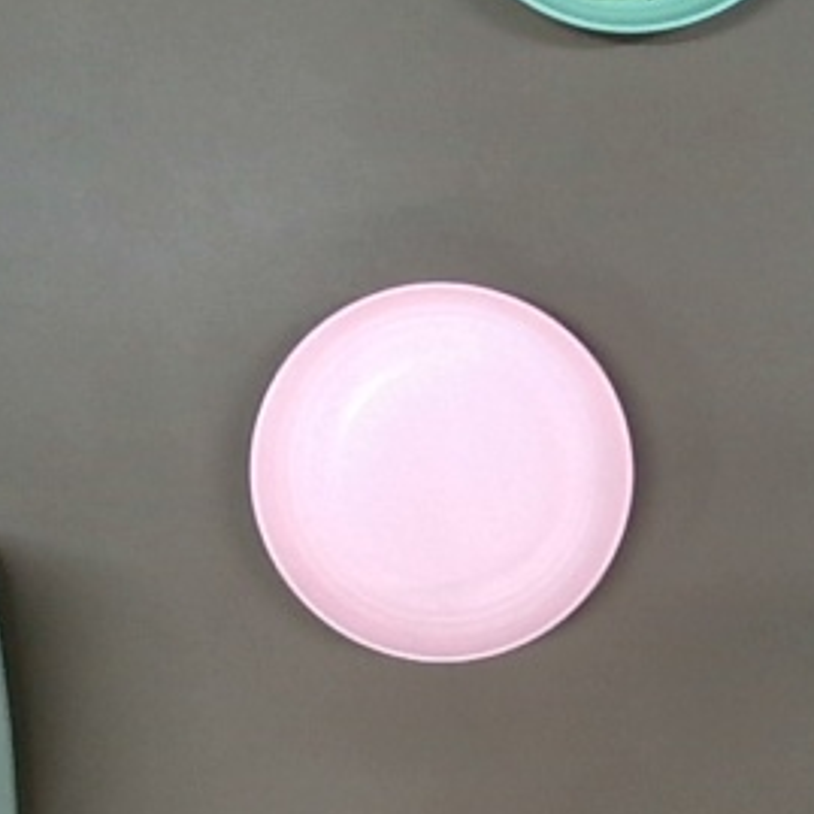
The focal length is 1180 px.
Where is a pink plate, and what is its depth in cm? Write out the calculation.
Pixel: (440, 467)
Edges: (441, 282), (441, 661)
Apparent size = 661 - 282 = 379 px
True size ≈ 19.9 cm
Distance from the camera = focal length × true size / apparent size = 1180 × 19.9 / 379 = 62.0 cm
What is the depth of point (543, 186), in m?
0.605
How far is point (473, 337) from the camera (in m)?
0.615
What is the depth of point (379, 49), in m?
0.596
